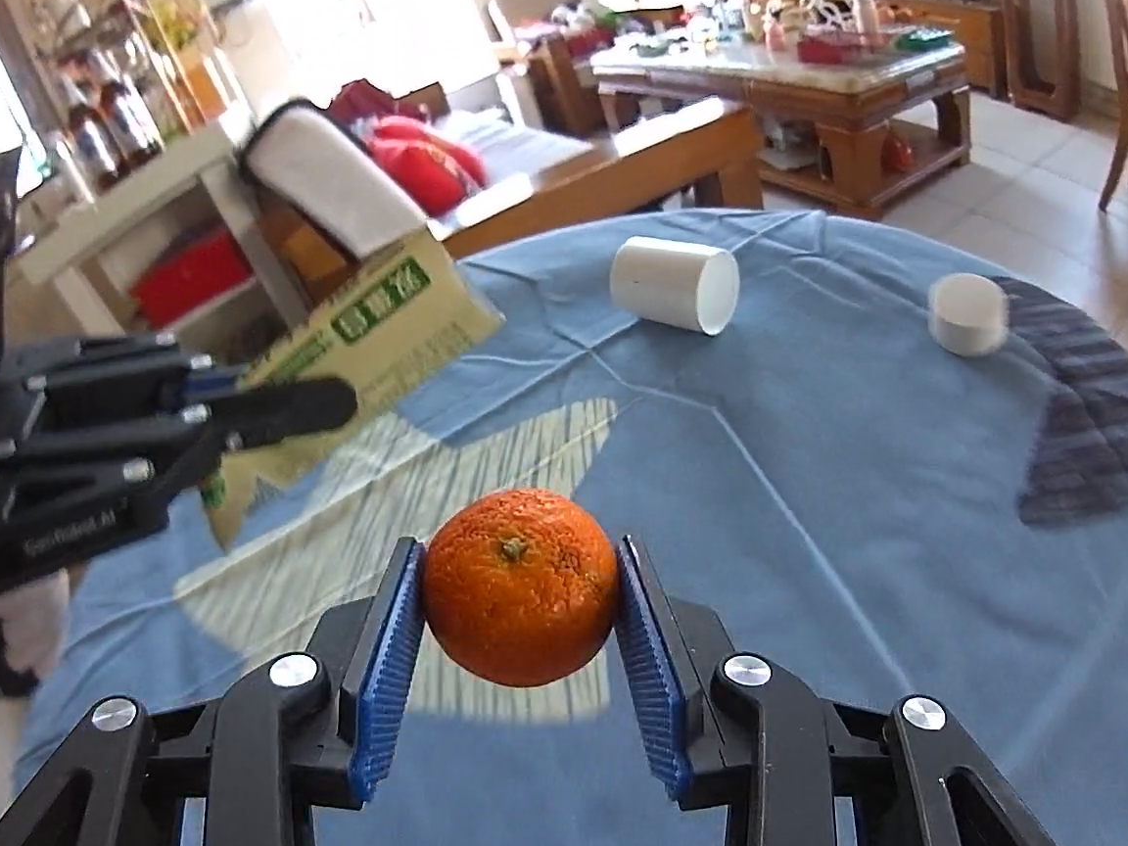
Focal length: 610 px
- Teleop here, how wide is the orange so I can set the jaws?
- around 38 mm
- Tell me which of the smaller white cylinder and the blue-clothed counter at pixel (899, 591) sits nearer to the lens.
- the blue-clothed counter
